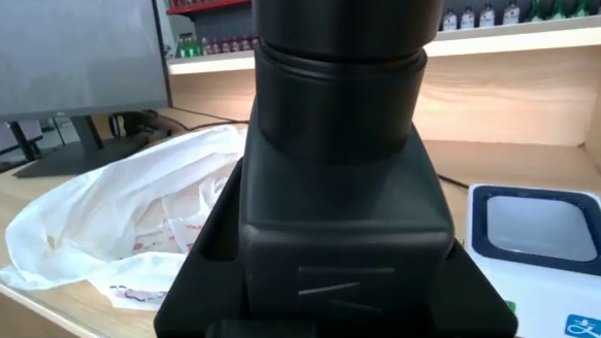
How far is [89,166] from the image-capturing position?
68.6 cm

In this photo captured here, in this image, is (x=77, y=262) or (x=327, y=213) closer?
(x=327, y=213)

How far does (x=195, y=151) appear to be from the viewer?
49.5cm

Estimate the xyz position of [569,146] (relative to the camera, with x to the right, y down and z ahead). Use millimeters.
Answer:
(394, -32, 501)

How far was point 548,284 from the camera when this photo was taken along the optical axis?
0.736 ft

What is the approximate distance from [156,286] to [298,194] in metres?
0.29

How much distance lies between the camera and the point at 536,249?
24.4cm

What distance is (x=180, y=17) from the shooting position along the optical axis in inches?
93.24

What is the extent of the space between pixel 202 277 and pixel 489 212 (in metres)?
0.28

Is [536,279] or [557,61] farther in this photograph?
[557,61]

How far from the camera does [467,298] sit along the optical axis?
0.241ft

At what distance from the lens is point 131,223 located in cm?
44.2

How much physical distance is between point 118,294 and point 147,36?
50.9cm

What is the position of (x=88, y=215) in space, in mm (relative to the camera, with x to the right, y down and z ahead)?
(-257, 57, 400)

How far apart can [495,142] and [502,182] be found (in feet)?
0.38

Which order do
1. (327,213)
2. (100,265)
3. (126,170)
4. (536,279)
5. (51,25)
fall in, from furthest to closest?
(51,25), (126,170), (100,265), (536,279), (327,213)

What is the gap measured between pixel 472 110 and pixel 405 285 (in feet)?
1.81

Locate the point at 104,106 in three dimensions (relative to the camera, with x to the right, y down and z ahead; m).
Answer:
(-0.396, -0.127, 0.672)

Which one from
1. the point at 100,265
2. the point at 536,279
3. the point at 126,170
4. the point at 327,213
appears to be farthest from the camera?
the point at 126,170

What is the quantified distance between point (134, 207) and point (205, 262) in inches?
17.10

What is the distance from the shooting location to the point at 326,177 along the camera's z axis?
0.07 meters

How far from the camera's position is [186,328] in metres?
0.06

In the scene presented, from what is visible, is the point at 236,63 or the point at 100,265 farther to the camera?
the point at 236,63
